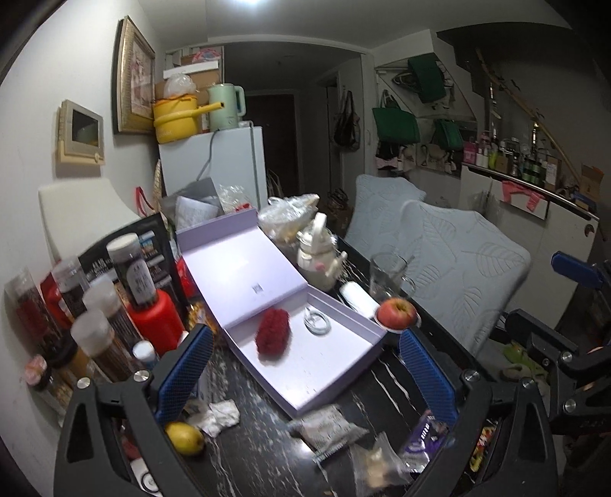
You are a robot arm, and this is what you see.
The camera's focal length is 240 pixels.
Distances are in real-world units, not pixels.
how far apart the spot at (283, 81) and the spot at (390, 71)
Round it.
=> ~1.8 m
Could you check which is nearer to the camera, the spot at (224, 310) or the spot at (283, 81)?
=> The spot at (224, 310)
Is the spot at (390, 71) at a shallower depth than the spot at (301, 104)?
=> Yes
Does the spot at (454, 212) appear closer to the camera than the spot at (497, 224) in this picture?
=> Yes
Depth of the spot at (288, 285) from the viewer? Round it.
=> ~0.5 m
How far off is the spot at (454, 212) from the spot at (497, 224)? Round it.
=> ~1.1 m
